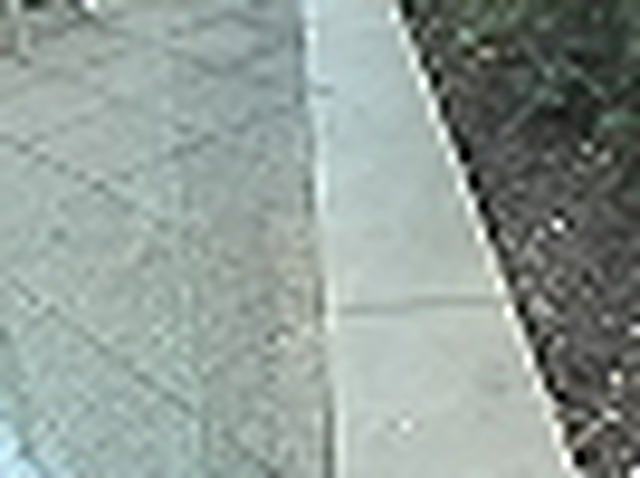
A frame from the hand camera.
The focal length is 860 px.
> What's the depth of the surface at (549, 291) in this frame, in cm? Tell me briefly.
Seen from the camera, the surface at (549, 291) lies at a depth of 202 cm.
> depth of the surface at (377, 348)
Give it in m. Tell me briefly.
The camera is separated from the surface at (377, 348) by 1.73 m.
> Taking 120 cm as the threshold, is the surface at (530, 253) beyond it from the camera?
Yes.
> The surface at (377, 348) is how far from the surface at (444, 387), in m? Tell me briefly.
Measured point to point, the surface at (444, 387) and the surface at (377, 348) are 0.17 m apart.
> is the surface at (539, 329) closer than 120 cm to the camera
No.
